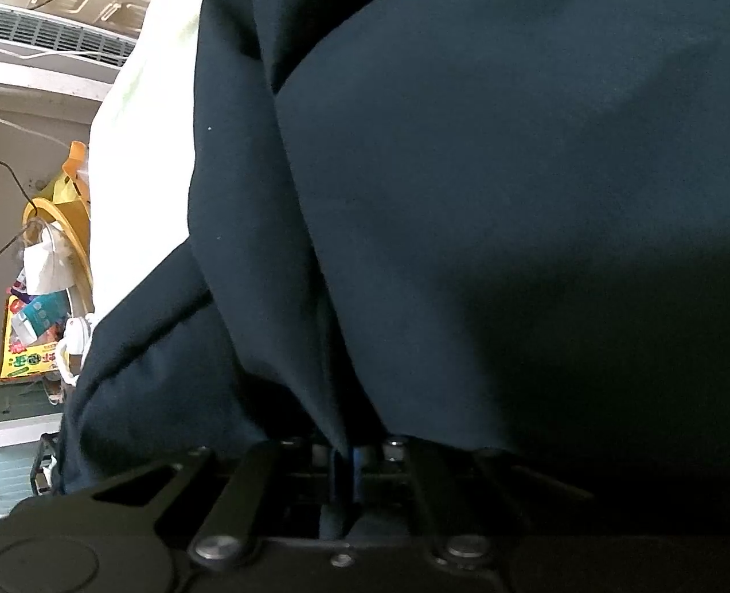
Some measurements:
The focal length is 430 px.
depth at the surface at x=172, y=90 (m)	0.215
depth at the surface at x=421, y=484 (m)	0.073
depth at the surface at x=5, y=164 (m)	0.739
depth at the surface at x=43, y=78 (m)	0.678
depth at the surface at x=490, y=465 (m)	0.081
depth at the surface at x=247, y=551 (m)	0.050
